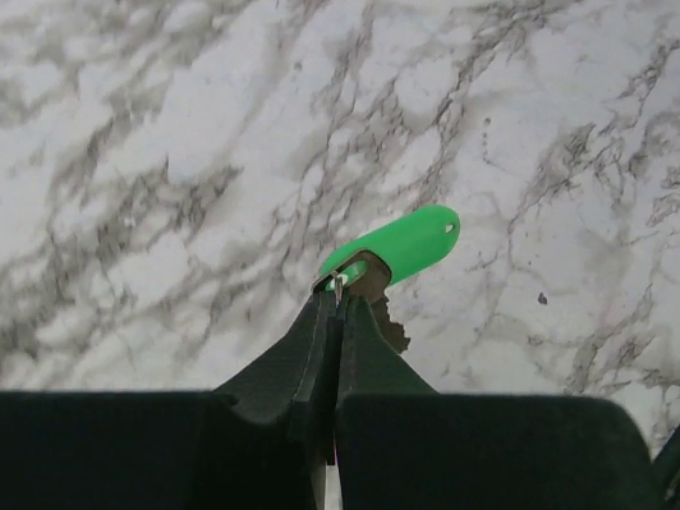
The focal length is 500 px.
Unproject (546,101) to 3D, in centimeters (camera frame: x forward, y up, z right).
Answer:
(43.2, 13.7, 18.4)

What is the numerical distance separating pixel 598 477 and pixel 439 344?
0.352 meters

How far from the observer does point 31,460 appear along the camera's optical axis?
0.032m

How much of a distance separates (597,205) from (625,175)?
42 mm

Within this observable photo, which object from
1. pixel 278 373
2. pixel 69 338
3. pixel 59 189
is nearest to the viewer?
pixel 278 373

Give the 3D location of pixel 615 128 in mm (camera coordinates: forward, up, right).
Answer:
(432, 113, 247)

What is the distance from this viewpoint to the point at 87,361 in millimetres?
351

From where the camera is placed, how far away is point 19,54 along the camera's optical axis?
40.2cm

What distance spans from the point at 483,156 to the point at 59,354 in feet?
1.156

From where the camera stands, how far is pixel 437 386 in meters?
0.366

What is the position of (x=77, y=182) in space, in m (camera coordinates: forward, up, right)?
(0.380, 0.055, -0.196)

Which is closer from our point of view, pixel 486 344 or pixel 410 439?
pixel 410 439

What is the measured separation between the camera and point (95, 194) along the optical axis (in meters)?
0.379

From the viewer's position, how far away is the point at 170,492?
31 millimetres

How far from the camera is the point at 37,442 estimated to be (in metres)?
0.033

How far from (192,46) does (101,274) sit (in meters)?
0.199

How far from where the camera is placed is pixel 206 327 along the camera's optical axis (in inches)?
14.28

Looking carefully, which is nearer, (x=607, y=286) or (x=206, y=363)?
(x=206, y=363)

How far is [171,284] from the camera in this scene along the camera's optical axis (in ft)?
1.208

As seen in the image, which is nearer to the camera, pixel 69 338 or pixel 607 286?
pixel 69 338

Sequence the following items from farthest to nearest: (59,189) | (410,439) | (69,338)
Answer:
(59,189)
(69,338)
(410,439)

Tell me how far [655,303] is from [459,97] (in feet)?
0.772

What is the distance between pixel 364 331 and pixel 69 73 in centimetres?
40.0
